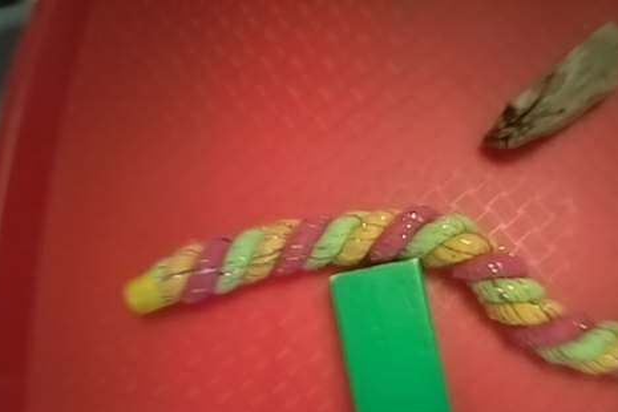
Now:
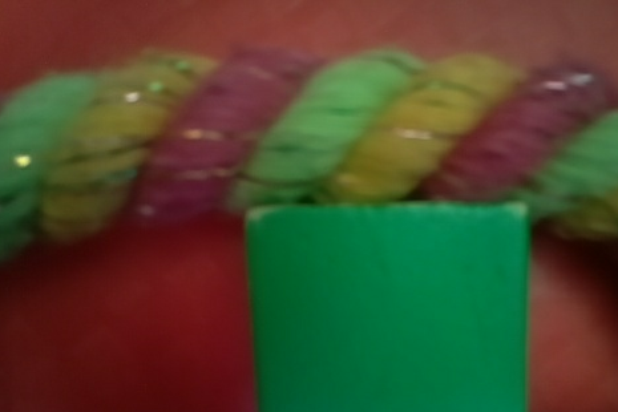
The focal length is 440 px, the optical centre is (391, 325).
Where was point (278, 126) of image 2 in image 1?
[319, 241]
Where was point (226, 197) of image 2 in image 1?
[304, 264]
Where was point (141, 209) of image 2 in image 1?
[278, 269]
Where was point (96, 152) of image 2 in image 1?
[265, 253]
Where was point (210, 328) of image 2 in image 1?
[299, 314]
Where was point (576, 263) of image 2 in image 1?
[444, 278]
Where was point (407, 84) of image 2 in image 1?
[358, 223]
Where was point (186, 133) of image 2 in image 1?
[292, 246]
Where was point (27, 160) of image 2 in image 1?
[243, 258]
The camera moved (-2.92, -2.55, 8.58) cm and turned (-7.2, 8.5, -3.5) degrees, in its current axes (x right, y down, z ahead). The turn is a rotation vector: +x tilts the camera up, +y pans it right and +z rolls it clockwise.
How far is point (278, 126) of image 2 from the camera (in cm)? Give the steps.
In image 1: (319, 241)
Lens distortion: small
Corrected for the turn = (319, 241) rotated by (7.2, -8.5, 3.5) degrees = (254, 171)
Shift in y = 171 - 126 = 45 px
Pixels from centre = 171 - 325 = -154 px
Depth = (focal length × move down - pixels from centre × move ahead) / shift = (440 × (-2.55) - (-154) × 8.58) / 45 = (-1122 - (-1321.32)) / 45 = 199.32 / 45 = 4.4 cm
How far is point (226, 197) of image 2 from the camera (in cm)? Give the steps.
In image 1: (304, 264)
Lens distortion: small
Corrected for the turn = (304, 264) rotated by (7.2, -8.5, 3.5) degrees = (236, 195)
Shift in x = 236 - 226 = 10 px
Pixels from centre = 236 - 391 = -155 px
Depth = (focal length × move right - pixels from centre × move ahead) / shift = (440 × (-2.92) - (-155) × 8.58) / 10 = (-1284.8 - (-1329.9)) / 10 = 45.1 / 10 = 4.5 cm
